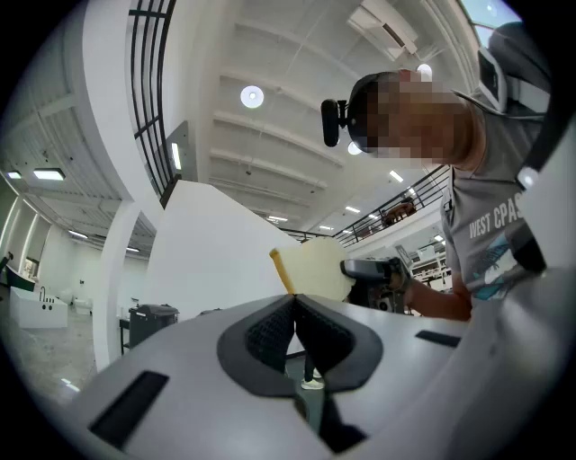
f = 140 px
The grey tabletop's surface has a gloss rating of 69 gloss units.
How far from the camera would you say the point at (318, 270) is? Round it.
0.2 metres.

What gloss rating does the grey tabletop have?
69 gloss units

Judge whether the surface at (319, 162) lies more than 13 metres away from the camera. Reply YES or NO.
NO.

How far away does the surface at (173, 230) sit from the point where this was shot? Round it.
2.1 metres.

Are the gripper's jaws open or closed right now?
Closed, or nearly so

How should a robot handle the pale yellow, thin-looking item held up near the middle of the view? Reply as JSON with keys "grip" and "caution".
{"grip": "pinch it gently by an edge", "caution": "avoid squeezing hard or bending it, and wait until the person's gripper lets go"}

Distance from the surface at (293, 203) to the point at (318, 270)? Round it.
7.3 metres.

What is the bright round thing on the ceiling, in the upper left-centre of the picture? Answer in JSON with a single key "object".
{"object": "ceiling light"}

